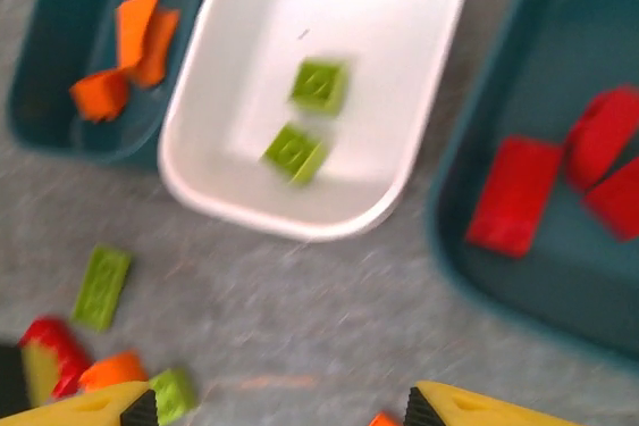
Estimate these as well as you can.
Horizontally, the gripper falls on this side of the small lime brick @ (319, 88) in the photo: left
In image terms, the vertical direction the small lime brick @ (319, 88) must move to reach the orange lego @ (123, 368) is down.
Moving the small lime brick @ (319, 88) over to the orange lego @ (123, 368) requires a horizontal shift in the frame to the left.
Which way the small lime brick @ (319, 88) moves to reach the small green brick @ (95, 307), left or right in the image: left.
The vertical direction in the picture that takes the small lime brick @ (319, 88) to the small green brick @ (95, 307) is down.
